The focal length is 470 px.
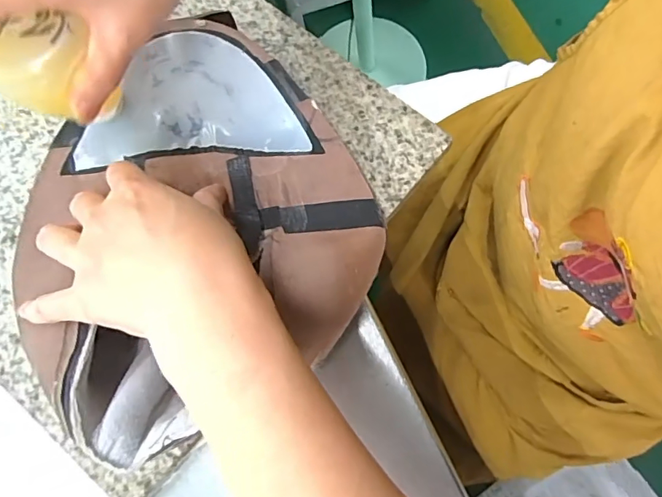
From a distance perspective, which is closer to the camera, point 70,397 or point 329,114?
point 70,397

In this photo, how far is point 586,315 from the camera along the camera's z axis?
0.977ft

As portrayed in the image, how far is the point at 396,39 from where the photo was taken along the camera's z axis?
3.883 feet

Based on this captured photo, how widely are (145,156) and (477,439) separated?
1.215 feet

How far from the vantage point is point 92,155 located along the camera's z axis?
12.38 inches

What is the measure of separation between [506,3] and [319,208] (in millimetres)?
1255

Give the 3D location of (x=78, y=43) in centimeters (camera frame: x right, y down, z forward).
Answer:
(-11.7, -9.7, 23.4)

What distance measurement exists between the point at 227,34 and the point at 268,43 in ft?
0.15

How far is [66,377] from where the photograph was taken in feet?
0.76

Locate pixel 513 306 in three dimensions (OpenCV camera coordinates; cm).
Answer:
(15.3, 4.8, 37.5)

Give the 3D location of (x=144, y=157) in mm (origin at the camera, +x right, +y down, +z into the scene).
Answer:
(-115, -58, 309)

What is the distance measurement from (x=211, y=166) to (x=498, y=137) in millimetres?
282

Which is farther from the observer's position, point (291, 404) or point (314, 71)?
point (314, 71)

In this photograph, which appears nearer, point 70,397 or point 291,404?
point 291,404

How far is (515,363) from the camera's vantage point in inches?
16.59

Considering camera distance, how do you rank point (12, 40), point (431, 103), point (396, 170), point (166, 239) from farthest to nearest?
point (431, 103)
point (396, 170)
point (12, 40)
point (166, 239)

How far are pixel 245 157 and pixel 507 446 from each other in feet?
1.15

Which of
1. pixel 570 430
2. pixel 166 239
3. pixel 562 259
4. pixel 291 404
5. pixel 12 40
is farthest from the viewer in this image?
pixel 570 430

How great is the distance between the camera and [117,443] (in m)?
0.22

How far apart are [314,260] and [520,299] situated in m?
0.19

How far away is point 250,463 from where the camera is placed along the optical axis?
0.16 meters

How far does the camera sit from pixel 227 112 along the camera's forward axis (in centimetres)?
31.0

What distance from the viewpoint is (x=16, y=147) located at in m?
0.34
